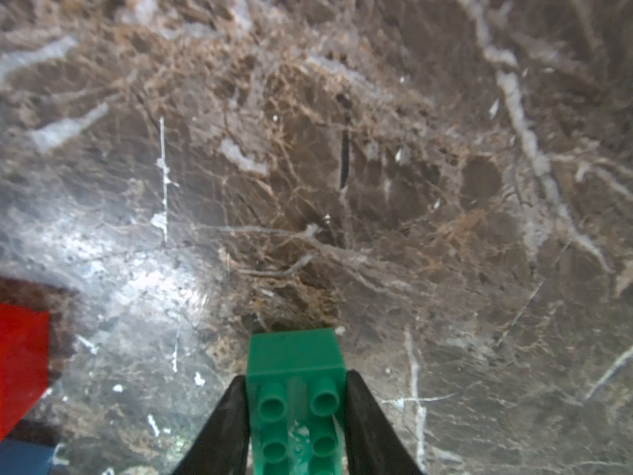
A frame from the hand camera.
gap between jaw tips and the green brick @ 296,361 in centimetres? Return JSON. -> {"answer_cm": 1.6}
